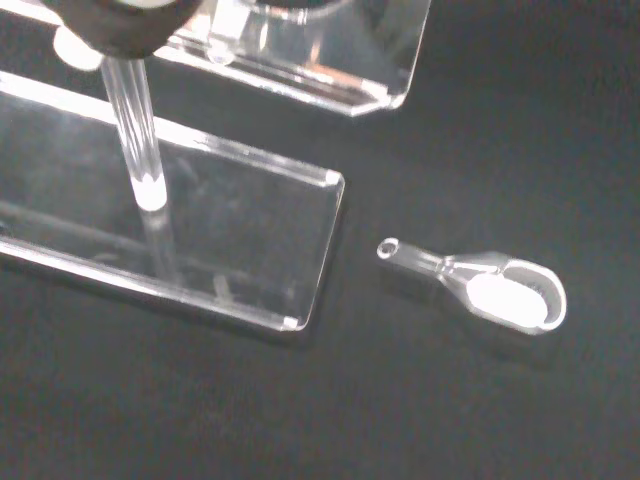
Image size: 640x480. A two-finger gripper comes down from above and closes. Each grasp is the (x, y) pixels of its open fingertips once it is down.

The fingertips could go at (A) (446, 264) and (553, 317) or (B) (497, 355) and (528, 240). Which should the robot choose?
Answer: B

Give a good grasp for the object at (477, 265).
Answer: [[490, 345], [508, 239]]

